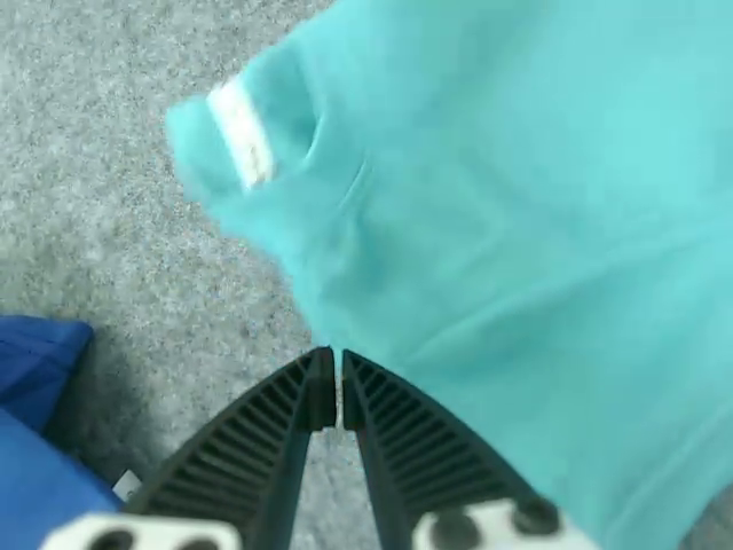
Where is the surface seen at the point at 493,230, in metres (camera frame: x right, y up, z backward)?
(0.041, 0.014, -0.164)

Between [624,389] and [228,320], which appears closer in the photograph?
[624,389]

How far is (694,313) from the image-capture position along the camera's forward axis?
0.489 ft

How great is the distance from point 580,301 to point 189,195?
0.485ft

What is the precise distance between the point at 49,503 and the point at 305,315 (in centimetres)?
9.6

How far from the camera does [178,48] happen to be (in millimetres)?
213

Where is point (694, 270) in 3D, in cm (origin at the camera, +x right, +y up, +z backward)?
(9.5, 0.1, -15.0)

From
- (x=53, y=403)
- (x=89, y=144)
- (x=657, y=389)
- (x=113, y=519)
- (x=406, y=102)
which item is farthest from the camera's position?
(x=89, y=144)

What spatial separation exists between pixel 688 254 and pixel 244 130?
0.483ft

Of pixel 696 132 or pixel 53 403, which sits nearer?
pixel 696 132

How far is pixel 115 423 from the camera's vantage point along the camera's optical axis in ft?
0.656

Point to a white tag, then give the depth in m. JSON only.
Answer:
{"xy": [243, 136], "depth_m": 0.182}

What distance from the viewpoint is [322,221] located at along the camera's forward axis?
172mm

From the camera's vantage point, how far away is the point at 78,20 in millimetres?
227

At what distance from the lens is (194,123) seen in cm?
19.5

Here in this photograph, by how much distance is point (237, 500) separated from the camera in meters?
0.083

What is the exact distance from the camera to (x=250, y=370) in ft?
0.623

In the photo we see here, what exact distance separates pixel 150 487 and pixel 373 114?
0.430ft
